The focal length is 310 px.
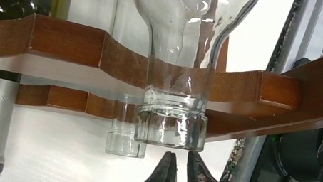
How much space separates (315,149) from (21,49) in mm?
231

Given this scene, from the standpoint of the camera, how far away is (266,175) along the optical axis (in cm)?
29.0

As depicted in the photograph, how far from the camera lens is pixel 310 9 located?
355mm

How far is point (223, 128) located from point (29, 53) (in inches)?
5.06

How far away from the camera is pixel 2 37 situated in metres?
0.127

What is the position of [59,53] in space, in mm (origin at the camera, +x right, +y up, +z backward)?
(-38, 14, -121)

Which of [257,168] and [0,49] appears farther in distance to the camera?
[257,168]

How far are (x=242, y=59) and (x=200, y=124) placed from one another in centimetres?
19.9

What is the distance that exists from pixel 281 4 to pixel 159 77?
268 mm

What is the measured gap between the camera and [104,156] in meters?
0.258

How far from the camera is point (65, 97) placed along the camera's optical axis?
0.229 meters

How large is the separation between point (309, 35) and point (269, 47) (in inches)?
2.35

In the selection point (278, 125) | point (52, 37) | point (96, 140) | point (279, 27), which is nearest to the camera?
point (52, 37)

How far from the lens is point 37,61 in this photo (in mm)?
126

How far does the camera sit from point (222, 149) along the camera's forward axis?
28.8cm

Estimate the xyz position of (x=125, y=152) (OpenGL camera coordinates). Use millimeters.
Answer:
(-29, -51, -253)

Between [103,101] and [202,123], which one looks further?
[103,101]

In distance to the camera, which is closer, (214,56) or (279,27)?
(214,56)

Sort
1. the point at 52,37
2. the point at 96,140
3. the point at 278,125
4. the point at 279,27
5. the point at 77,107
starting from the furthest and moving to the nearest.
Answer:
1. the point at 279,27
2. the point at 96,140
3. the point at 77,107
4. the point at 278,125
5. the point at 52,37

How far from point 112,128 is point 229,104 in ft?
0.412

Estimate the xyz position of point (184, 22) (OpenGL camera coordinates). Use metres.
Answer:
(0.009, 0.027, -0.125)

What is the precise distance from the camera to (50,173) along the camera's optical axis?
245mm

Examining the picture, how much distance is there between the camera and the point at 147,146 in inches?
10.65
